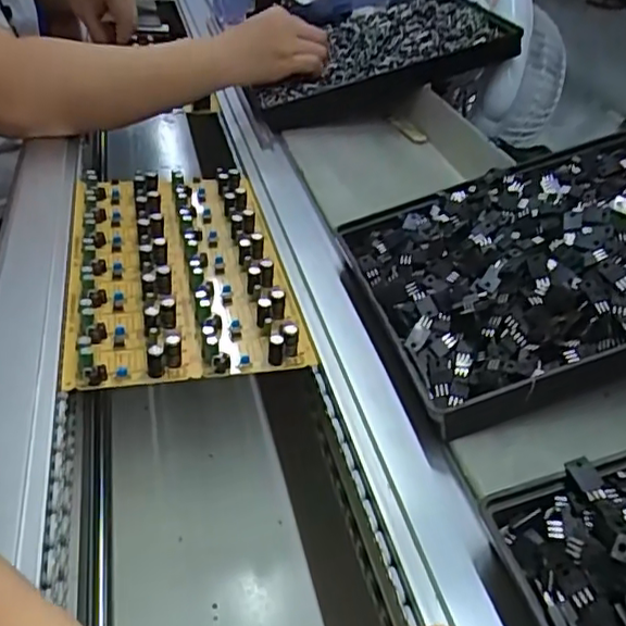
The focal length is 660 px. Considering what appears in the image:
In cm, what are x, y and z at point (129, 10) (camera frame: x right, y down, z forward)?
(-28.1, -46.5, 101.9)

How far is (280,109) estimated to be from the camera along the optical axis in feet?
2.147

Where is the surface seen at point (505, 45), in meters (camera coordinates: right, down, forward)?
(0.199, -0.276, 0.679)

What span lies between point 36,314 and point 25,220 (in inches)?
6.01

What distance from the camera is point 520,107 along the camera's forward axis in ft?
2.497

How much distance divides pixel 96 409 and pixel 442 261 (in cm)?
29.4

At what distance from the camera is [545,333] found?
1.165ft

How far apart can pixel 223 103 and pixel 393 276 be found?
368 millimetres

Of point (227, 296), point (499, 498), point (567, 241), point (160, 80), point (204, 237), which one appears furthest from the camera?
point (160, 80)

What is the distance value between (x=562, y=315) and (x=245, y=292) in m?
0.206

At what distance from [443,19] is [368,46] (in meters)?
0.085

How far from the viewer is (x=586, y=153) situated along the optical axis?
46.8 centimetres

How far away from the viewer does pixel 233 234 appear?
50.8 cm

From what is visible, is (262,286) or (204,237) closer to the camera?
(262,286)

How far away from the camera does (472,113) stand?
0.761 metres

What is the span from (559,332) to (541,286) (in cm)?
3.1

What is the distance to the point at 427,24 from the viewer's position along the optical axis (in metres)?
0.720

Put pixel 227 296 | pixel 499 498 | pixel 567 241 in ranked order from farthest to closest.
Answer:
1. pixel 227 296
2. pixel 567 241
3. pixel 499 498

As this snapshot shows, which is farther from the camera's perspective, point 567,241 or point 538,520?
point 567,241

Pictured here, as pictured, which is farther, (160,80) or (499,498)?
(160,80)

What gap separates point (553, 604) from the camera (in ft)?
0.819

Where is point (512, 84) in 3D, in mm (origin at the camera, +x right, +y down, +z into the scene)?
(221, -253, 730)

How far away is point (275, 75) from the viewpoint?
0.670 meters
